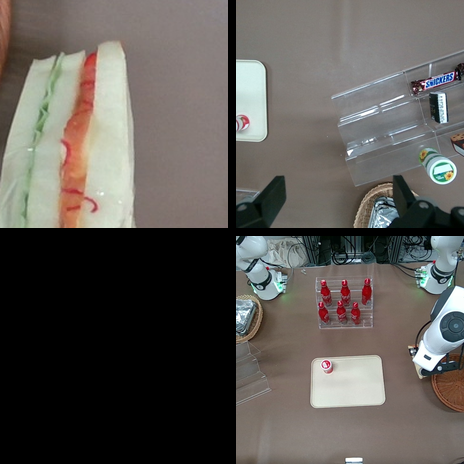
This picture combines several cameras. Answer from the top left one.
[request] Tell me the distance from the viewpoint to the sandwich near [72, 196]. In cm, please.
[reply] Approximately 14.9 cm
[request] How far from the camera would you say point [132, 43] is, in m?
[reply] Approximately 0.411 m
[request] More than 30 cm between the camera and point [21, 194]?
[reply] No
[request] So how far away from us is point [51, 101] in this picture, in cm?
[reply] Approximately 18.3 cm
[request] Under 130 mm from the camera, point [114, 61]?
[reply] No
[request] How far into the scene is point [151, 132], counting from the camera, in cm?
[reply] Approximately 42.8 cm
